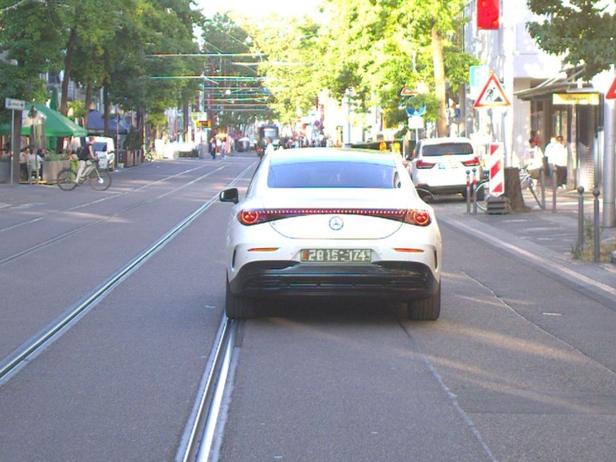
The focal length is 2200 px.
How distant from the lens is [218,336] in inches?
667

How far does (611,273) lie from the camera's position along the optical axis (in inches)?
1023

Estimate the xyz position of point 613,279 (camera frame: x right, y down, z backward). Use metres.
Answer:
(3.46, 0.55, -24.92)

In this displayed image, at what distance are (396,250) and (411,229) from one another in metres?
0.21

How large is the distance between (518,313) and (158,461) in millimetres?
9916

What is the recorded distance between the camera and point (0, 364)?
1474 centimetres

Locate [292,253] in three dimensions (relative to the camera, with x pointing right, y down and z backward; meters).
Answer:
(-0.12, 0.18, -17.52)

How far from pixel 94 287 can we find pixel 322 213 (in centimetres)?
568

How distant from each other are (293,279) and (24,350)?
98.9 inches

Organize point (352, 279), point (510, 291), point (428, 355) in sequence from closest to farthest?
1. point (428, 355)
2. point (352, 279)
3. point (510, 291)

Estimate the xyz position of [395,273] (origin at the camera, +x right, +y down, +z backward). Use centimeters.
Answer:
(69, 33, -1741)

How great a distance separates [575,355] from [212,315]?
14.2 ft

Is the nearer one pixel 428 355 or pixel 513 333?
pixel 428 355

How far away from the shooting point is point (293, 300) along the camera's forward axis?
58.0 feet

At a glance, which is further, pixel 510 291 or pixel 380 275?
pixel 510 291

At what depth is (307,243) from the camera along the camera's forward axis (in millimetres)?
17424

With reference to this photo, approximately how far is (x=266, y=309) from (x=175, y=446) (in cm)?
725

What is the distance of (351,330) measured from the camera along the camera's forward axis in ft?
57.5

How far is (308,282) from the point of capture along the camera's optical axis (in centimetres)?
1736

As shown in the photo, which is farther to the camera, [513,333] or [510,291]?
[510,291]

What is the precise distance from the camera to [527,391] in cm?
1340

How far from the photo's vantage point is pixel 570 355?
51.9 ft

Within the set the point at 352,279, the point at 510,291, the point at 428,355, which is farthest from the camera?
the point at 510,291
